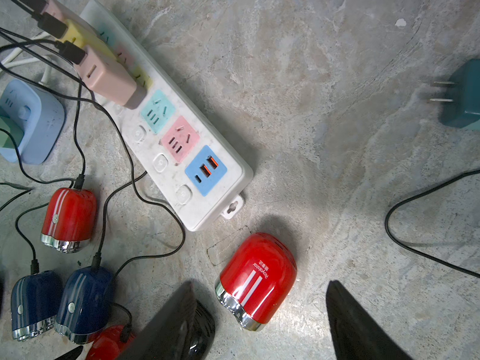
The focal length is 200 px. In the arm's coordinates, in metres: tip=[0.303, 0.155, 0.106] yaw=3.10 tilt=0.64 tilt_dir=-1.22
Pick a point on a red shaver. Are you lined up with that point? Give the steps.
Red shaver: at (256, 279)
Spot straight below the gripper: (283, 254)
Gap right in the image ~ -0.021 m
Gap up in the image ~ -0.020 m
Image right, in the arm's axes = (cos(yaw), sin(yaw)) = (cos(3.10), sin(3.10)) = (-0.999, 0.042)
Image up, in the arm's axes = (-sin(yaw), cos(yaw)) = (-0.042, -0.999)
Move = gap right * image right + gap up * image up = -0.021 * (-0.999, 0.042) + (-0.020) * (-0.042, -0.999) = (0.022, 0.019) m
Target = tip + move = (0.303, 0.155) + (0.022, 0.019) = (0.325, 0.174) m
Distance to move = sqrt(0.022**2 + 0.019**2) = 0.029 m
Lined up (within 0.02 m)? 0.029 >= 0.02, so no
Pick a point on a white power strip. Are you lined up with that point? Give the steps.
White power strip: at (201, 174)
Spot straight below the gripper: (283, 254)
Gap right in the image ~ -0.076 m
Gap up in the image ~ 0.064 m
Image right, in the arm's axes = (cos(yaw), sin(yaw)) = (cos(3.10), sin(3.10)) = (-0.999, 0.042)
Image up, in the arm's axes = (-sin(yaw), cos(yaw)) = (-0.042, -0.999)
Move = gap right * image right + gap up * image up = -0.076 * (-0.999, 0.042) + 0.064 * (-0.042, -0.999) = (0.073, -0.067) m
Target = tip + move = (0.303, 0.155) + (0.073, -0.067) = (0.376, 0.088) m
Distance to move = sqrt(0.073**2 + (-0.067)**2) = 0.099 m
Lined up (within 0.02 m)? 0.099 >= 0.02, so no
